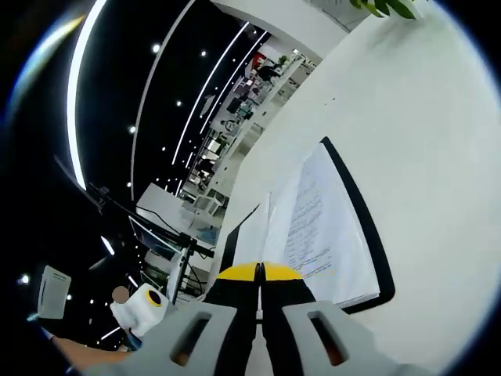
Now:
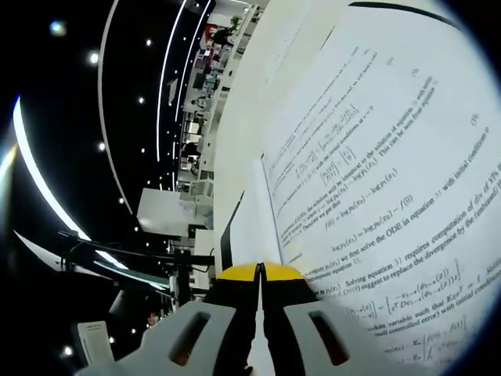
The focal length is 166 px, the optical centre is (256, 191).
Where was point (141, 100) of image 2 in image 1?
[179, 103]
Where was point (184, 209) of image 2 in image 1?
[182, 217]
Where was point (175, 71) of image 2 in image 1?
[216, 88]
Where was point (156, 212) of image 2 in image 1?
[155, 208]
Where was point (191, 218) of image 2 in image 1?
[185, 228]
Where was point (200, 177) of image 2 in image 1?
[208, 194]
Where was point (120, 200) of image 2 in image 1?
[128, 184]
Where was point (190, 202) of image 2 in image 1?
[190, 213]
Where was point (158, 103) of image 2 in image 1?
[192, 111]
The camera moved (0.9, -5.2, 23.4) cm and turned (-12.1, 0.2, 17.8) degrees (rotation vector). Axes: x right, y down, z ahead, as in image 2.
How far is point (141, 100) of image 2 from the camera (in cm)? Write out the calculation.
Same point in image 1: (179, 103)
Lens distortion: too large to triangulate
Estimated depth: about 300.2 cm
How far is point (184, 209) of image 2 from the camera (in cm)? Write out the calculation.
Same point in image 1: (182, 217)
Lens distortion: too large to triangulate
Estimated depth: about 403.6 cm
